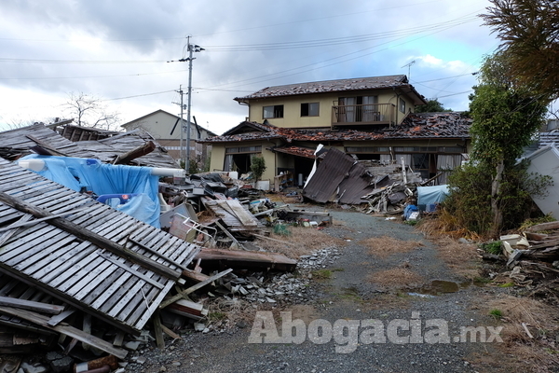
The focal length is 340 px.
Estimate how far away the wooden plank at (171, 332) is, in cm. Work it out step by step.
Endpoints: (160, 325), (180, 339)
True size ≈ 28.5 cm
Apparent size = sqrt((180 - 160)^2 + (339 - 325)^2) = 24 px
Distance from the camera = focal length * true size / apparent size = 340 * 28.5 / 24 = 403.8 cm
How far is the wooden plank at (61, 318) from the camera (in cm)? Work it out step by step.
Endpoints: (48, 324), (72, 308)
True size ≈ 28.2 cm
Apparent size = sqrt((72 - 48)^2 + (324 - 308)^2) = 29 px
Distance from the camera = focal length * true size / apparent size = 340 * 28.2 / 29 = 330.6 cm
